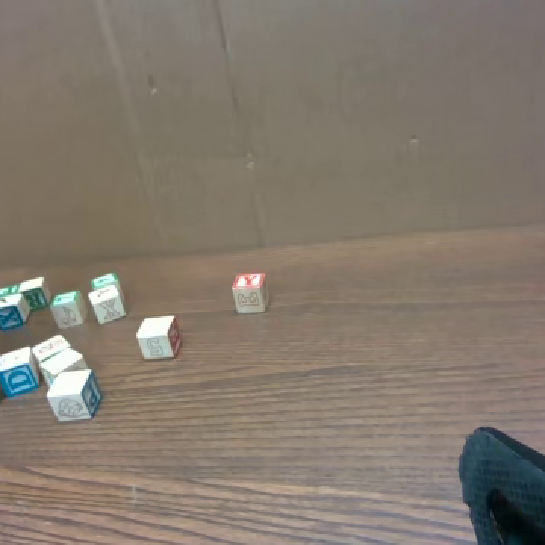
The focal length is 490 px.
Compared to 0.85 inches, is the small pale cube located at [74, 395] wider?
Yes.
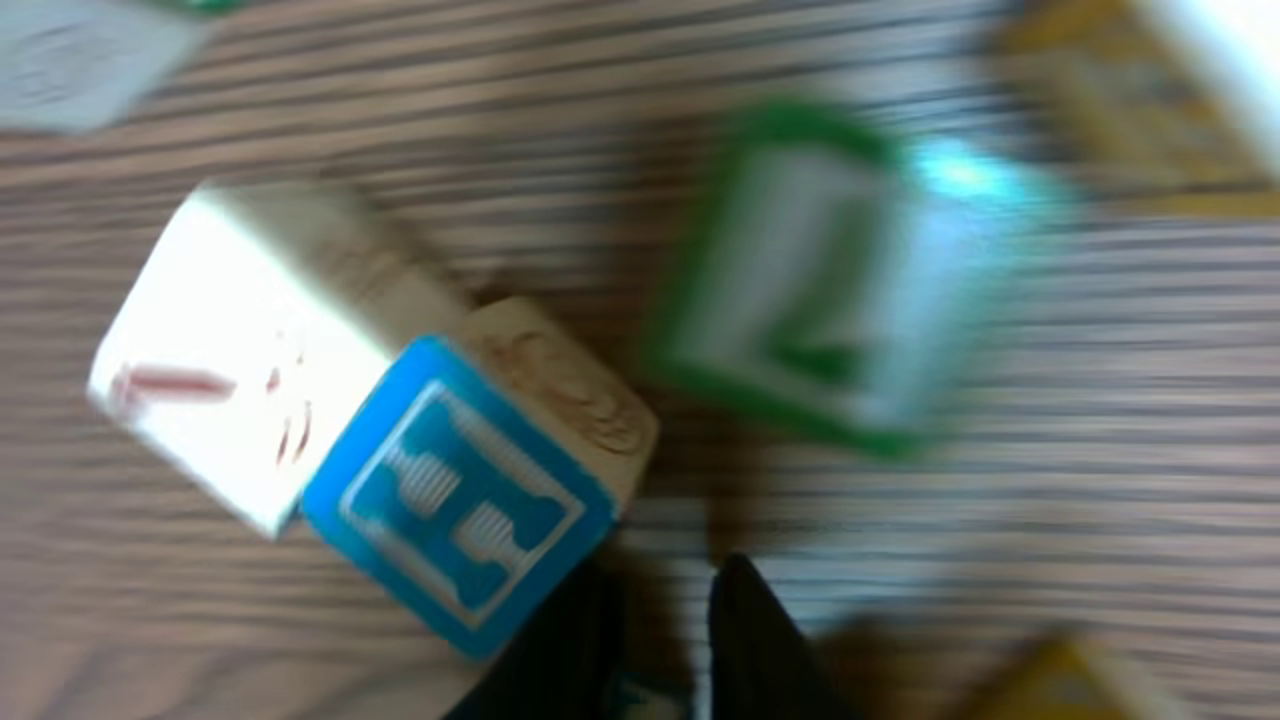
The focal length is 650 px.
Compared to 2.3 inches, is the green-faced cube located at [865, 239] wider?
No.
